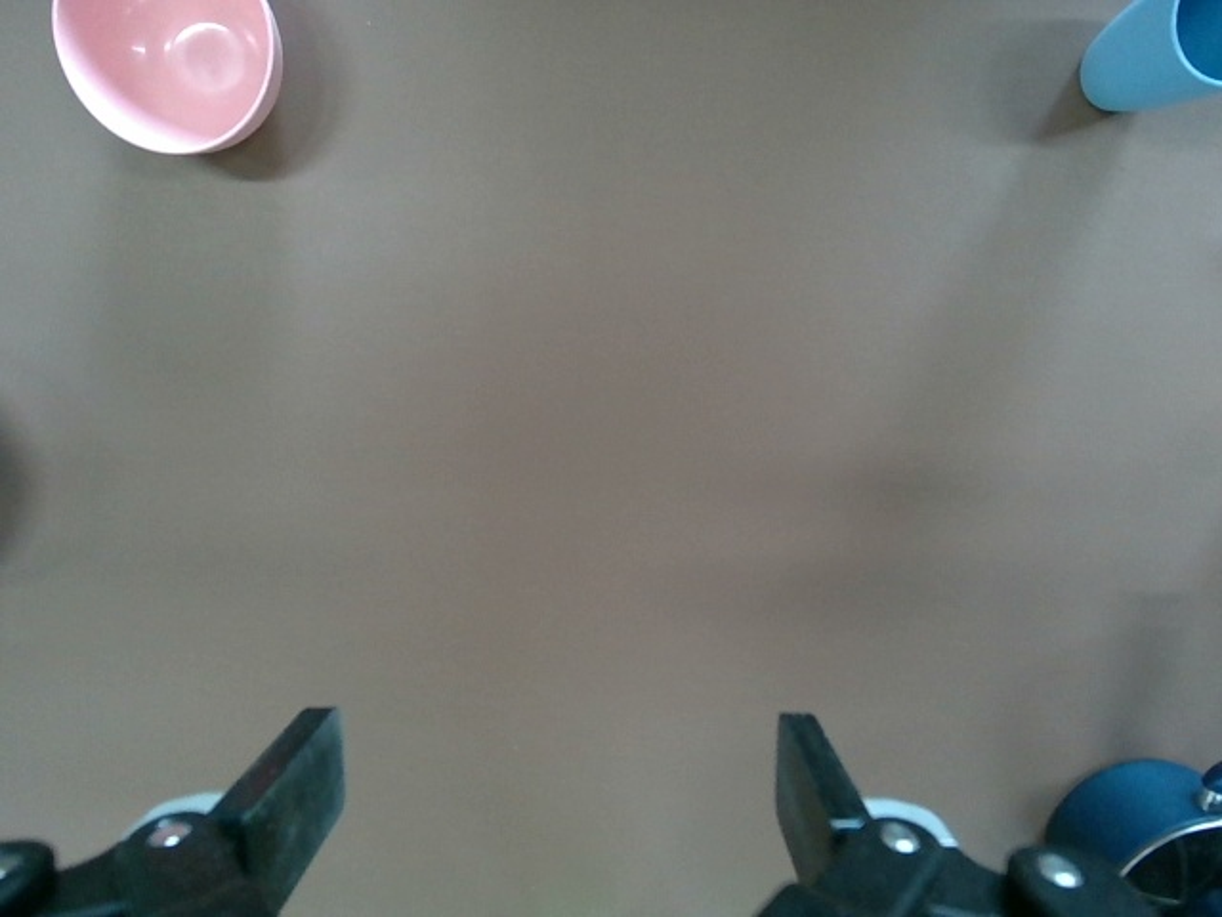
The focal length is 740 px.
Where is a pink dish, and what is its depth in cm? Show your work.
Pixel: (180, 75)
Opposite edges: (67, 77), (279, 77)
Apparent span = 279 - 67 = 212 px
Real span ≈ 13.5 cm
Depth = focal length · real span / apparent span = 740 · 13.5 / 212 = 47.1 cm
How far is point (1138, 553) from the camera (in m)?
0.58
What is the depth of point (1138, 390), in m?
0.55
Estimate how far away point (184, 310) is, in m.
0.55
